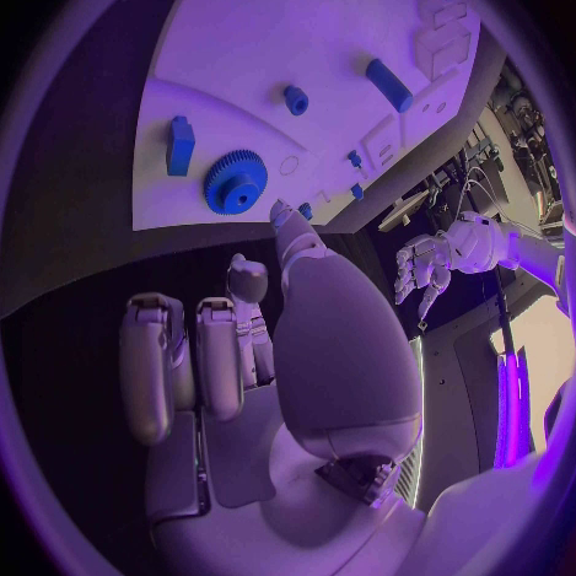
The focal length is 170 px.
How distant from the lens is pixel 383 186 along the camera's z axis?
369mm

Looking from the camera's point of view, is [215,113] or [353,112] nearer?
[215,113]

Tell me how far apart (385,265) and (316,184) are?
7.980 ft

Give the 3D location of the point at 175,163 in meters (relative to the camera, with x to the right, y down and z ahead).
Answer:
(-0.064, -0.057, 0.071)

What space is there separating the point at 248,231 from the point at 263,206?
0.055 m

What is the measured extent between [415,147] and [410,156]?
0.091 ft

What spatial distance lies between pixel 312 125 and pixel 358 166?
11.1 centimetres

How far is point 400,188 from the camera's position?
464 mm

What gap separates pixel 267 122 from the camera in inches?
3.73

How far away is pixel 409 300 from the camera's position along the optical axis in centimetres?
229.9

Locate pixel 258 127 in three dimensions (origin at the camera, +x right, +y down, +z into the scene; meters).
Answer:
(-0.022, -0.100, 0.104)

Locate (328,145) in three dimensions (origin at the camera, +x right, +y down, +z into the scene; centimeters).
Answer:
(4.5, -12.4, 15.2)

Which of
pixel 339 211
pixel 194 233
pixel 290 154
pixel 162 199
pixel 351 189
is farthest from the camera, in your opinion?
pixel 339 211

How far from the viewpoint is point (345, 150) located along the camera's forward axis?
179mm

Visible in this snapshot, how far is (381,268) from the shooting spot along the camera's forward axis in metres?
2.229

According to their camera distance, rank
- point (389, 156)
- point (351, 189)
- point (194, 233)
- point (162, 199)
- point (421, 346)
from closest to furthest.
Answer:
point (162, 199) < point (194, 233) < point (389, 156) < point (351, 189) < point (421, 346)

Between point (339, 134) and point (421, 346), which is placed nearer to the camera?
point (339, 134)

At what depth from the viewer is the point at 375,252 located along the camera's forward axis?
2.230 m

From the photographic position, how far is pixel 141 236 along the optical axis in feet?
0.401

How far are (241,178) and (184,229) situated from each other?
86mm

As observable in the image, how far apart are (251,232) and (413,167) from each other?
465mm

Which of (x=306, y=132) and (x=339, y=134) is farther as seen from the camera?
(x=339, y=134)

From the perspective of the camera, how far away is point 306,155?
158mm
